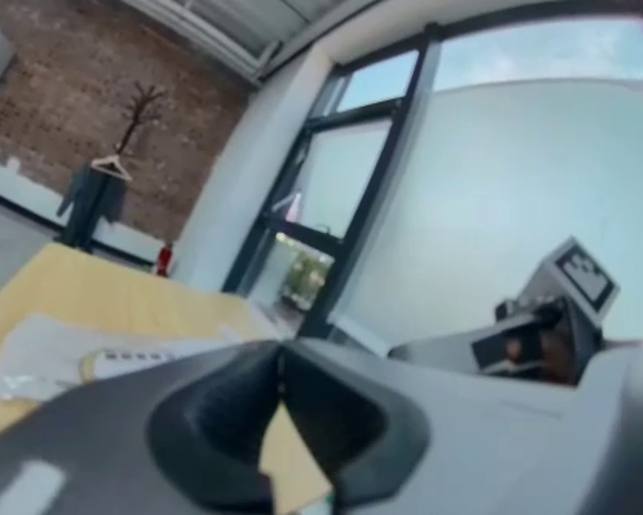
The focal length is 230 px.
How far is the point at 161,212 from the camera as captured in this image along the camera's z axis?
2.13m

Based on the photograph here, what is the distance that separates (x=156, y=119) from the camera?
1774mm

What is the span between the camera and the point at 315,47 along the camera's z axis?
1.55 m

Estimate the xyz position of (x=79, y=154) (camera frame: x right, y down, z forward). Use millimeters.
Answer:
(-2391, -971, 1383)

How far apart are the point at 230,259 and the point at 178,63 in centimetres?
231.3

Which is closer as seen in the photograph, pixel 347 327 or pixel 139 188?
pixel 347 327

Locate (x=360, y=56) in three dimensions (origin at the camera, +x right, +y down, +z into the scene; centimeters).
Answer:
(40.4, -168.4, 155.1)

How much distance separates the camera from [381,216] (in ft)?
3.47

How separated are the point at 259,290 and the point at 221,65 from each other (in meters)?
2.62

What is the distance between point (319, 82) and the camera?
168.4cm

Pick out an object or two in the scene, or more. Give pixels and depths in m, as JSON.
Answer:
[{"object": "bag", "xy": [99, 350], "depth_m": 0.226}]

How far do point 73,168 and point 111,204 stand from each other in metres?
0.59

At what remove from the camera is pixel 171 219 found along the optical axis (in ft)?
7.33

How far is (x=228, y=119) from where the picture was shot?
2285 mm

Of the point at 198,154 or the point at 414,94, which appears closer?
the point at 414,94

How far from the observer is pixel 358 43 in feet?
4.64

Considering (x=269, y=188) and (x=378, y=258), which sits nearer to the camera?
(x=378, y=258)

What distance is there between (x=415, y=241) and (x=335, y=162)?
88.4cm
